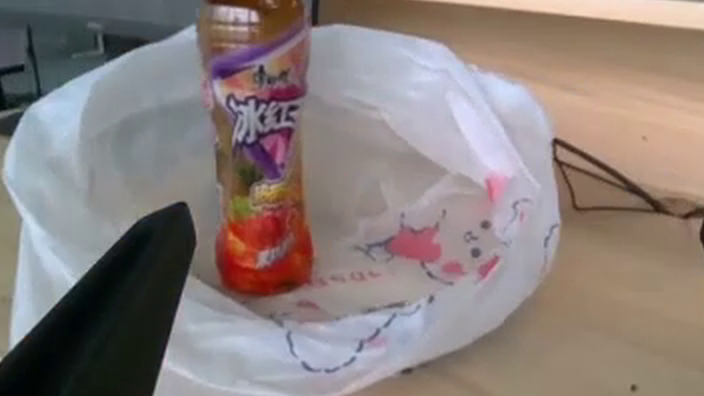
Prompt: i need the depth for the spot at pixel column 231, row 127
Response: approx. 38.5 cm

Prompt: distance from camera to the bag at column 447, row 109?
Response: approx. 46.6 cm

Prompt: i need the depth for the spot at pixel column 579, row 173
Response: approx. 61.8 cm

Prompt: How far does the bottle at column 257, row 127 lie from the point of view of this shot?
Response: approx. 38.3 cm

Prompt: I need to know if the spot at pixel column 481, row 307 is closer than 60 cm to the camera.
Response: yes

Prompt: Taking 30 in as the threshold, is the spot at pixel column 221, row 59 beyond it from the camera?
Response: no

